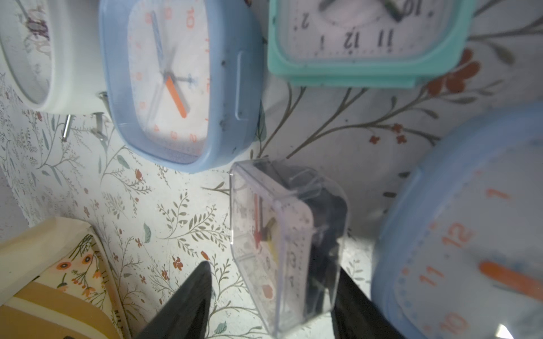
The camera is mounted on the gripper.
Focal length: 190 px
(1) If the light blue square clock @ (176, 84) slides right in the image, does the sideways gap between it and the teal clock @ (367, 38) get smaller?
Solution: yes
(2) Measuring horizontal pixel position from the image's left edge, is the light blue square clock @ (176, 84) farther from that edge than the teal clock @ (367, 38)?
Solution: no
